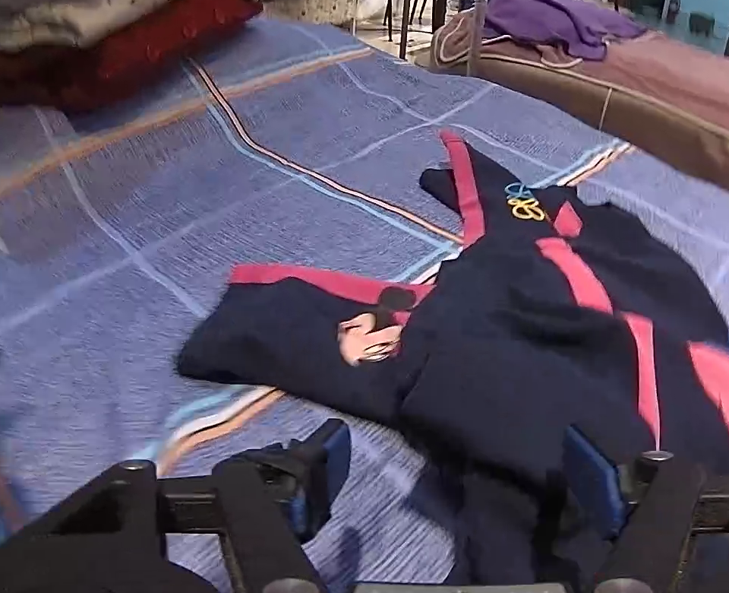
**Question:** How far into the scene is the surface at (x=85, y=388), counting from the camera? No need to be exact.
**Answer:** About 11 inches.

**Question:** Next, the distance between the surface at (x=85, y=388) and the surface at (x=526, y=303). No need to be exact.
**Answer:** About 9 inches.

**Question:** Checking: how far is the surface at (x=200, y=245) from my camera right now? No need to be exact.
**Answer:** About 15 inches.

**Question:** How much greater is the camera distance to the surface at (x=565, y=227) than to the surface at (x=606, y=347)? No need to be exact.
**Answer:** About 5 inches.

